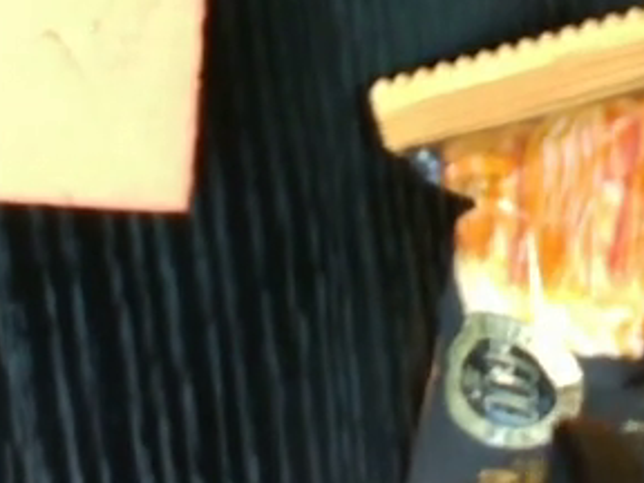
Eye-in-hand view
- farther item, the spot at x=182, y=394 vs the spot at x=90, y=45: the spot at x=182, y=394
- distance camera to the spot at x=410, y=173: 8.0 in
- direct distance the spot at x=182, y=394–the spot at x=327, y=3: 2.4 in
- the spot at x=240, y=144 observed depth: 7.7 in
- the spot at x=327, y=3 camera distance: 7.7 in
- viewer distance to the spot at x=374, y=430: 8.2 in
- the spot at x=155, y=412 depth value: 7.8 in
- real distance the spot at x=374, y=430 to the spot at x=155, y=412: 1.3 in
